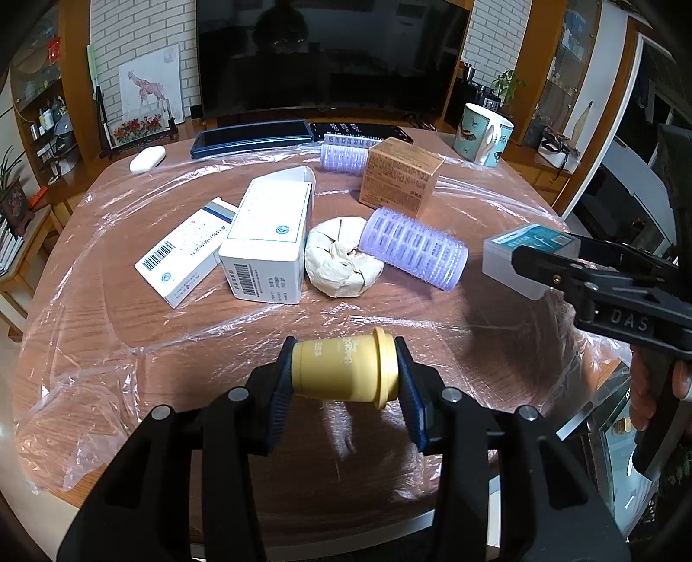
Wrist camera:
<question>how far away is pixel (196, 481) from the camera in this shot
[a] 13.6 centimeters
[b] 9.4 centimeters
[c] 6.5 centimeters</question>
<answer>[b]</answer>
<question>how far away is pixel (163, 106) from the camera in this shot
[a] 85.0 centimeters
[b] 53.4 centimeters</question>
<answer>[a]</answer>
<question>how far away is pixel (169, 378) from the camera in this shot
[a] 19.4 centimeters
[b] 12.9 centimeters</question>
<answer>[b]</answer>
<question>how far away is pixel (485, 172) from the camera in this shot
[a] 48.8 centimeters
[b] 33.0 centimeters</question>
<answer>[b]</answer>
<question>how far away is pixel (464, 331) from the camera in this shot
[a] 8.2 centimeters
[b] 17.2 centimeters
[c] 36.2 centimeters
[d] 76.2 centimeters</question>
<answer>[b]</answer>
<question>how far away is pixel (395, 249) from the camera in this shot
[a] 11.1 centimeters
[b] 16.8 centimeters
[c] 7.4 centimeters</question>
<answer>[b]</answer>
